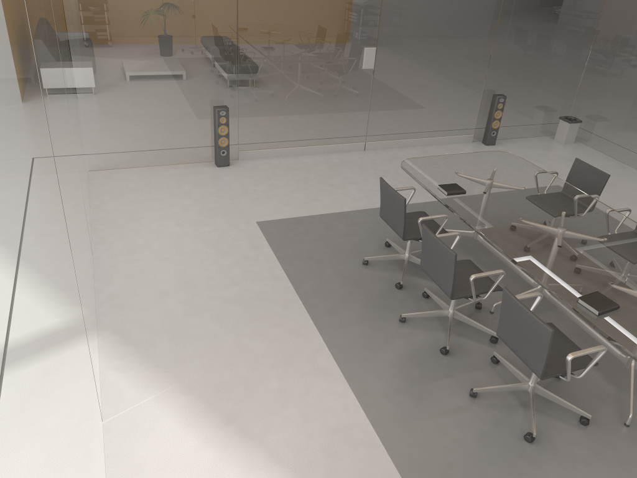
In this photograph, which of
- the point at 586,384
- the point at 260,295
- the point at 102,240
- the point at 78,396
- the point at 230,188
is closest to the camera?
the point at 78,396

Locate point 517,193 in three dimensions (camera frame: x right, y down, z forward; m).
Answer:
(1.70, -0.39, 4.70)

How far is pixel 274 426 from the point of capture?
10.8ft

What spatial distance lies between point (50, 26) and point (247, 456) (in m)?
2.74

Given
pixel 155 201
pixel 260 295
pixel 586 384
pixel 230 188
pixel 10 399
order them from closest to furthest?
pixel 10 399
pixel 586 384
pixel 260 295
pixel 155 201
pixel 230 188

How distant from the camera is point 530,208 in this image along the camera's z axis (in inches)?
175

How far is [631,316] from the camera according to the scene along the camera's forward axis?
10.7 feet

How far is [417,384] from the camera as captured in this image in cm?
367

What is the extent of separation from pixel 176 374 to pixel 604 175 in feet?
13.4

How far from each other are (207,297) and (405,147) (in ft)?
13.7

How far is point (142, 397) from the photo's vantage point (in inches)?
134

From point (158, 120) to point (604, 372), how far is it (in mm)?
5000

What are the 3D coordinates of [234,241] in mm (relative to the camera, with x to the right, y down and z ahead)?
(-780, 20, 5105)

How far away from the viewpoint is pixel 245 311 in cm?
422

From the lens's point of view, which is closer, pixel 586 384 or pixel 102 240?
pixel 586 384

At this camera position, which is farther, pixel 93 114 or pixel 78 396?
pixel 93 114

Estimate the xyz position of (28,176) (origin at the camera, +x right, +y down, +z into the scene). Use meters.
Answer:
(-0.81, -0.18, 1.55)

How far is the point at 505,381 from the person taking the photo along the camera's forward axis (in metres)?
3.75

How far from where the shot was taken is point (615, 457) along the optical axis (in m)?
3.26

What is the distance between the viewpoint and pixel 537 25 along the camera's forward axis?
7366 millimetres

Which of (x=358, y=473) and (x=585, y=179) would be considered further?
(x=585, y=179)

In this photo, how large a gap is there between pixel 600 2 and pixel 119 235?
6984 millimetres

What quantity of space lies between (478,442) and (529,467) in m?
0.30
